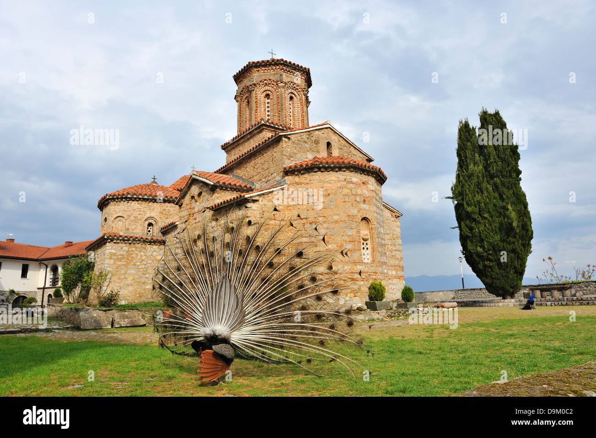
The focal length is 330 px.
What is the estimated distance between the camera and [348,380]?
489 cm

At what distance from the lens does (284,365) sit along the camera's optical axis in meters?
5.98

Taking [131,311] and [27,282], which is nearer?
[131,311]

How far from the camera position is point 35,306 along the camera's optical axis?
19.9m

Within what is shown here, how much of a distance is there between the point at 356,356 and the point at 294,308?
2.34 meters

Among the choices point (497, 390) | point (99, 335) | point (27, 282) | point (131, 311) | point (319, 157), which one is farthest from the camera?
point (27, 282)

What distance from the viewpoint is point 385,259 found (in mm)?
16078

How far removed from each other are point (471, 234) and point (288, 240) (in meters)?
20.1

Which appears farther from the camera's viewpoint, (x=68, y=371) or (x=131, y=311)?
(x=131, y=311)

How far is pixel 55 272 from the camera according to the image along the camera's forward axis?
36500 millimetres

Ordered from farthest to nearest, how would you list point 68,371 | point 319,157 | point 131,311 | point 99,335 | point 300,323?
point 319,157 > point 131,311 > point 99,335 > point 68,371 > point 300,323

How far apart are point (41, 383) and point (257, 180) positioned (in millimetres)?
14485

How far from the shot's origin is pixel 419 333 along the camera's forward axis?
10.2 meters

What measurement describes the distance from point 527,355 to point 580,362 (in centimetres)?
85

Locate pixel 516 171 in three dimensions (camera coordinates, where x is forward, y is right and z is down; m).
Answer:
(22.09, 14.72, -3.21)

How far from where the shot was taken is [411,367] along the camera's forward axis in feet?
18.6

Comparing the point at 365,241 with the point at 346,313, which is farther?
the point at 365,241

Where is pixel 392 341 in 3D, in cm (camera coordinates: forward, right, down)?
(869, 250, 324)

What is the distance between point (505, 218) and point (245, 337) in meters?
21.8

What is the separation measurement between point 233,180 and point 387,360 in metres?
12.7

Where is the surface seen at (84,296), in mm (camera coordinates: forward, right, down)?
(23078, -15057, 5455)

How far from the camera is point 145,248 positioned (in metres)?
22.4

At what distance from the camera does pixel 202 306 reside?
205 inches
